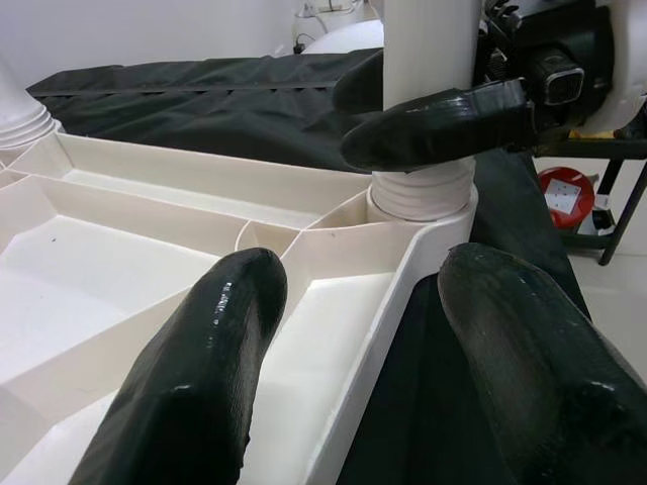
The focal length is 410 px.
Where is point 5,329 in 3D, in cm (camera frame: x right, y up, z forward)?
(-16.7, -4.6, 21.2)

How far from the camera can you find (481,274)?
0.081 metres

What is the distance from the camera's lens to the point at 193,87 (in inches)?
17.21

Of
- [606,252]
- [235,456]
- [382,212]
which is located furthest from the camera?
[606,252]

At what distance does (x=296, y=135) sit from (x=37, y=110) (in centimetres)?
20.8

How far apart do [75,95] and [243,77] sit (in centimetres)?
20.9

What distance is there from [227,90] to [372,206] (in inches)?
11.45

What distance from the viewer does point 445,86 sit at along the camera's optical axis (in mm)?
153

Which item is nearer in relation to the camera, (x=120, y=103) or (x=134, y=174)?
(x=134, y=174)

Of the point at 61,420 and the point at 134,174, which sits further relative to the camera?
the point at 134,174

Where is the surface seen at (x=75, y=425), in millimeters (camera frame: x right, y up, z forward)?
(-95, -70, 154)

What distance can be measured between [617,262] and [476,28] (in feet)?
3.236

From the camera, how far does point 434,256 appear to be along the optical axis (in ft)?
0.626

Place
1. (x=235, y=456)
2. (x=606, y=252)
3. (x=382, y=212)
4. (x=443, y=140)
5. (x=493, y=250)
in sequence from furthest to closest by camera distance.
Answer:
(x=606, y=252) > (x=382, y=212) > (x=443, y=140) > (x=493, y=250) > (x=235, y=456)

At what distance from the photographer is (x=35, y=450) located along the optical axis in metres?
0.149

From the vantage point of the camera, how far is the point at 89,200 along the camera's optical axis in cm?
26.2

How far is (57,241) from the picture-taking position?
267 mm

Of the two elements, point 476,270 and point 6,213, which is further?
point 6,213

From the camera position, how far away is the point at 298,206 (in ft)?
0.798

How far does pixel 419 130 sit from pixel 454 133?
1.2 cm

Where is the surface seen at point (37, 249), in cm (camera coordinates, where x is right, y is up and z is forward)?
(-18.7, -0.4, 26.3)

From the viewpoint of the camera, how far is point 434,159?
0.489 feet

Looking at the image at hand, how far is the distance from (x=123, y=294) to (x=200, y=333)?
17.9 centimetres
